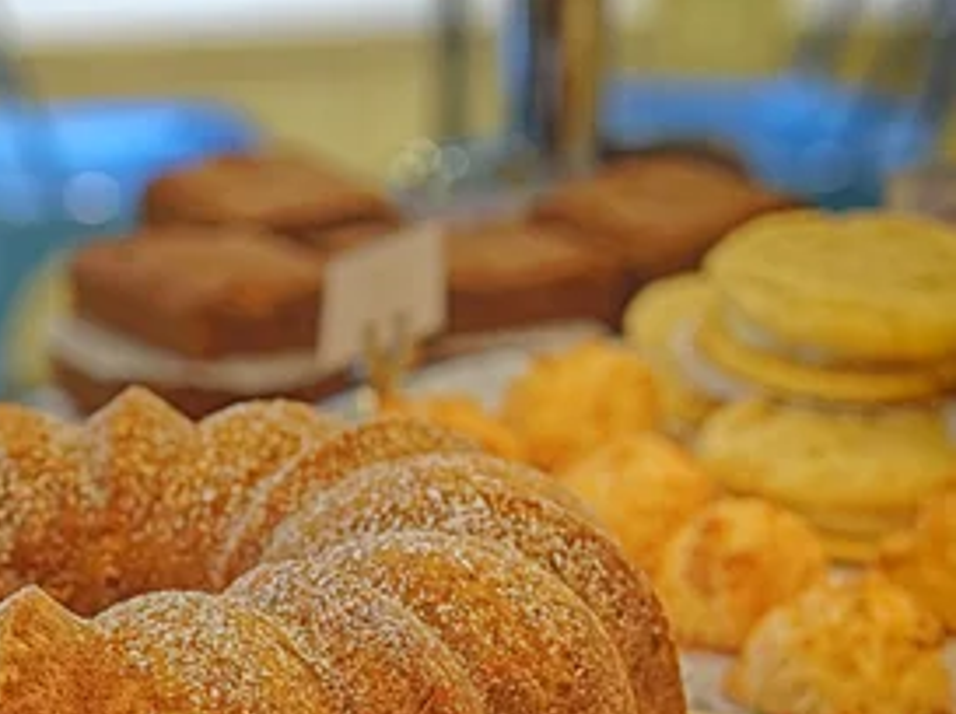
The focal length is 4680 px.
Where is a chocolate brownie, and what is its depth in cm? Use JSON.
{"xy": [660, 211], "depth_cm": 157.7}
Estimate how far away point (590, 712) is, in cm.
92.4
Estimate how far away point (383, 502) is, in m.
0.966
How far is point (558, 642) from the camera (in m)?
0.923
